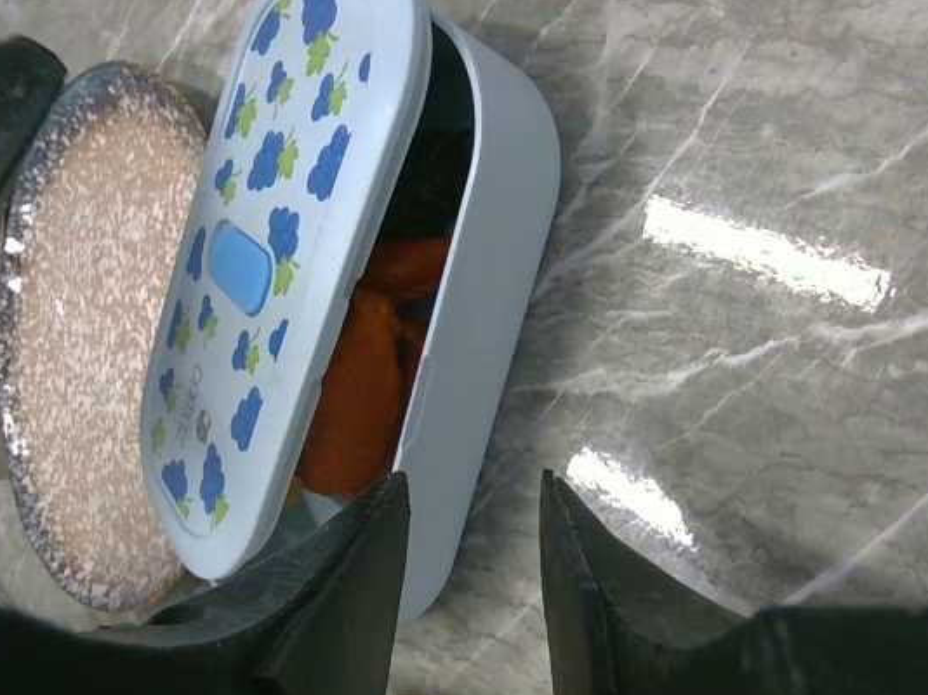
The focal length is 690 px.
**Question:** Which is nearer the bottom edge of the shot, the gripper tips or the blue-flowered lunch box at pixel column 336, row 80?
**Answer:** the gripper tips

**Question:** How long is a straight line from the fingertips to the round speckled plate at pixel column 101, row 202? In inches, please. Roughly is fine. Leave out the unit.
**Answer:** 13

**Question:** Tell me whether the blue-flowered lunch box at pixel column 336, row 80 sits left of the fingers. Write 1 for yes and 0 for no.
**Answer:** 1

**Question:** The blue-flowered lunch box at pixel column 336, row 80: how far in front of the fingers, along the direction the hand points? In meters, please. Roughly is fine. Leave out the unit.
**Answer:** 0.09

